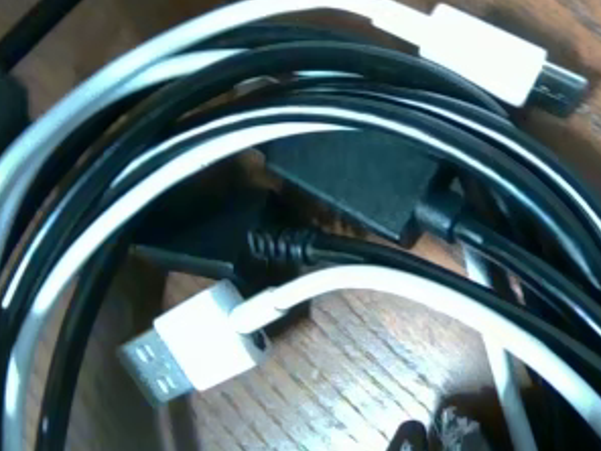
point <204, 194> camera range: 11 centimetres
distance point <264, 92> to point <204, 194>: 2 centimetres
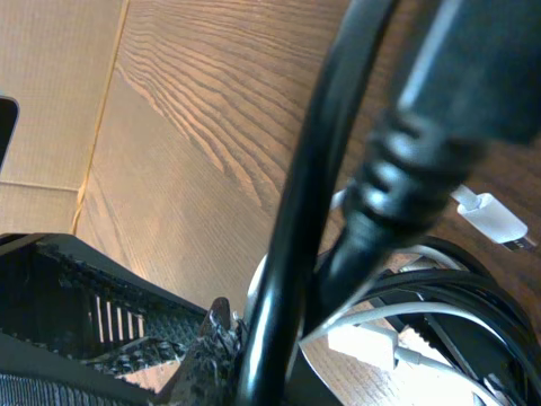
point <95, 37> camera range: 59 centimetres
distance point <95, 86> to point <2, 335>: 64 centimetres
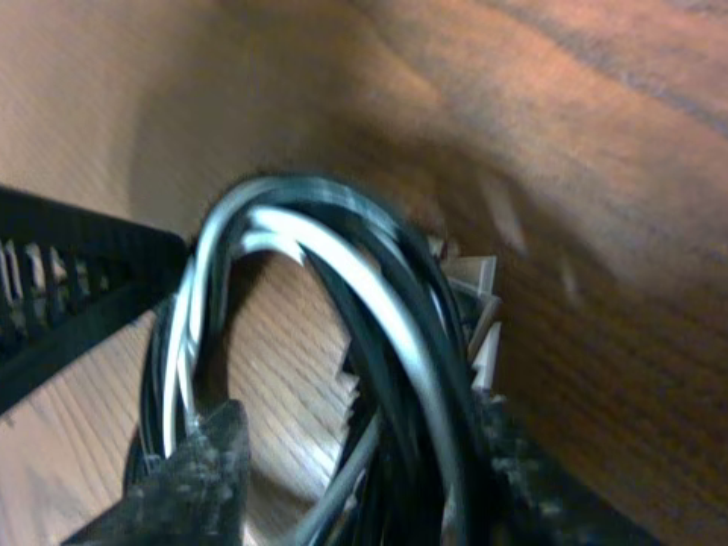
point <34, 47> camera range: 22 centimetres
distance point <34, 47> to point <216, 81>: 13 centimetres
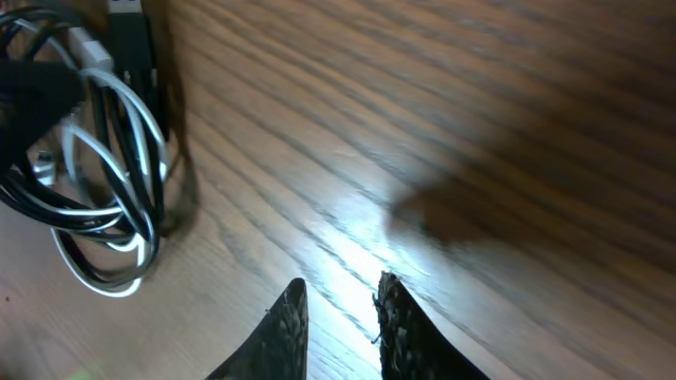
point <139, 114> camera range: 14 centimetres
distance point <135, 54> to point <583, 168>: 16 centimetres
